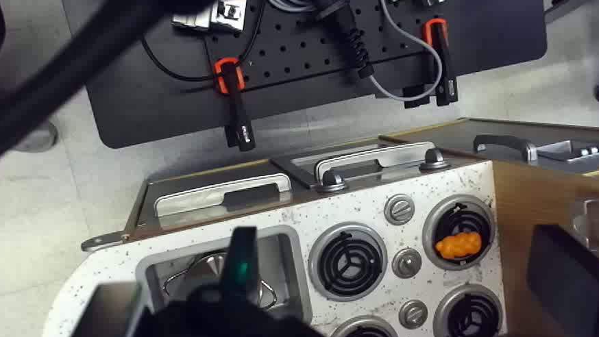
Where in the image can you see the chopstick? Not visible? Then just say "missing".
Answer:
missing
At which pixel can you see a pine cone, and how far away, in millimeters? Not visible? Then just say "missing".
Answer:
missing
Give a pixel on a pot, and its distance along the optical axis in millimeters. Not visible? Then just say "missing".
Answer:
[207, 270], 818 millimeters
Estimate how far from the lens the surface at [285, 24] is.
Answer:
652 millimeters
